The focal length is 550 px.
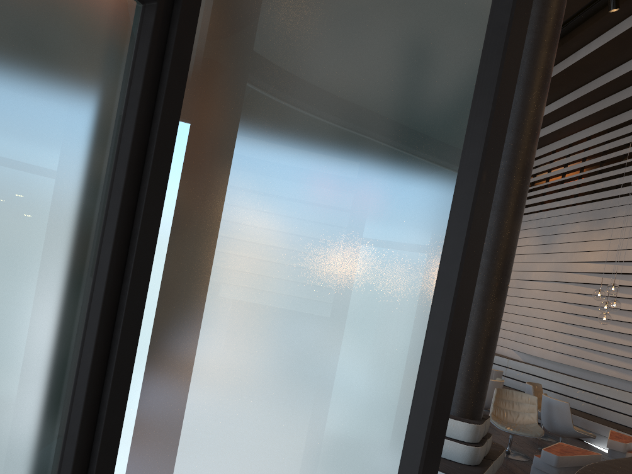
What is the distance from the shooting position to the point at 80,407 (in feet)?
2.44

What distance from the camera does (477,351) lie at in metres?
4.99

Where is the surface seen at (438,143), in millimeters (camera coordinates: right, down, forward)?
(144, -110, 672)

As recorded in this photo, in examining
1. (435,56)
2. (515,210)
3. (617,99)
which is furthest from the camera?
(617,99)

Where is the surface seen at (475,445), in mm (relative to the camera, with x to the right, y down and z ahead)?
(1408, 1831, 4737)

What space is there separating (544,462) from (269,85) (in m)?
6.11

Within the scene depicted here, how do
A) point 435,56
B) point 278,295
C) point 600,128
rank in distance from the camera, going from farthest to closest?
point 600,128 → point 278,295 → point 435,56

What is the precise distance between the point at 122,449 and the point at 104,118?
500 millimetres

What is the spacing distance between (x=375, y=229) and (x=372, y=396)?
0.68ft

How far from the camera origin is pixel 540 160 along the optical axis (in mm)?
12159

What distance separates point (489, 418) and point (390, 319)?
510cm

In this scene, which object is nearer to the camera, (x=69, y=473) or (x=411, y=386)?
(x=411, y=386)

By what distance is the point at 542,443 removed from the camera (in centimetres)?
782

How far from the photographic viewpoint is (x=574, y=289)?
970 centimetres

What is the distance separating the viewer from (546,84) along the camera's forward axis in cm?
522

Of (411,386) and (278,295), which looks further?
(278,295)

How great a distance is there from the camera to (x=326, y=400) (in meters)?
0.70

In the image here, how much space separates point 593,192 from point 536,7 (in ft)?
18.4

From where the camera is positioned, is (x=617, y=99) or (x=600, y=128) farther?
(x=600, y=128)

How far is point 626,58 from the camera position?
8.52 m

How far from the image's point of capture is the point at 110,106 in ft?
2.48

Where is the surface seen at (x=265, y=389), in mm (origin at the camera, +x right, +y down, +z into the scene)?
(-70, 210, 749)

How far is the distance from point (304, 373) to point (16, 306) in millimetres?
362
